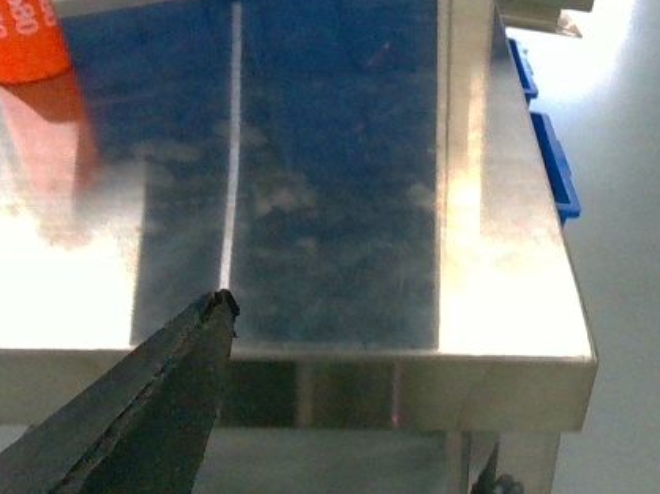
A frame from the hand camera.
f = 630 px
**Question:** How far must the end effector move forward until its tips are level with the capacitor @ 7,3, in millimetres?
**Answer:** 291 millimetres.

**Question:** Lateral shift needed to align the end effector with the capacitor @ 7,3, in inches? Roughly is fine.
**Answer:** 10 inches left.

